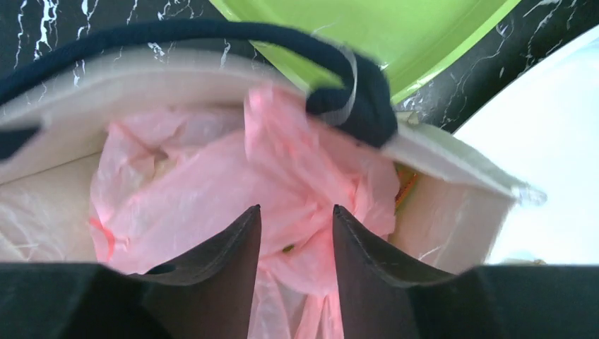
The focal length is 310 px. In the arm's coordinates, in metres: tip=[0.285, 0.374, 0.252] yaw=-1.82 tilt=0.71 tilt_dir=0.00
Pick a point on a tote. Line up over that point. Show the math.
Tote: pixel (42, 204)
Spot straight below the gripper: (311, 187)
Offset right in the picture ≈ -0.221 m
Offset up in the picture ≈ -0.025 m
Picture right, in the arm's axes = (cos(yaw), sin(yaw)) = (cos(-1.82), sin(-1.82)) = (-0.247, -0.969)
Picture up, in the arm's axes = (-sin(yaw), cos(yaw)) = (0.969, -0.247)
Move = offset right × picture right + offset up × picture up = -0.221 × (-0.247, -0.969) + (-0.025) × (0.969, -0.247) = (0.030, 0.220) m
Goal = tip + move = (0.285, 0.374) + (0.030, 0.220) = (0.315, 0.594) m
Length of the move = √(0.030² + 0.220²) = 0.222 m
Already lined up (within 0.02 m)? 0.222 ≥ 0.02, so no
